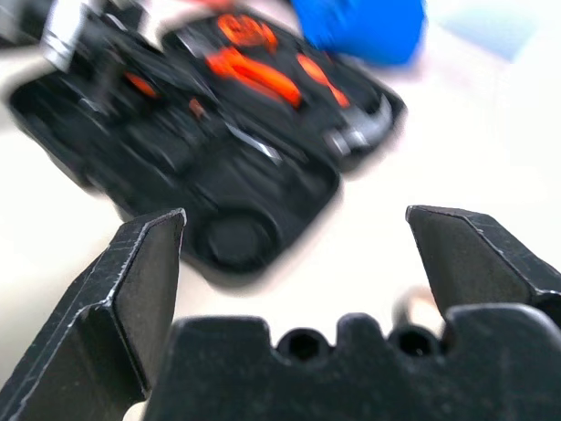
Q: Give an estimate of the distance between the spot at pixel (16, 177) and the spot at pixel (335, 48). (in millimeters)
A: 315 mm
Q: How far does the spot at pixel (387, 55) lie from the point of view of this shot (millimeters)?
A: 397 mm
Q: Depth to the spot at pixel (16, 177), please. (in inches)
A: 9.2 in
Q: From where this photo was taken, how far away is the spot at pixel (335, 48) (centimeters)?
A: 38.3 cm
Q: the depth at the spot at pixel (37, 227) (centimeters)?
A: 21.8 cm
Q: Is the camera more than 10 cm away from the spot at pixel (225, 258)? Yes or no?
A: yes
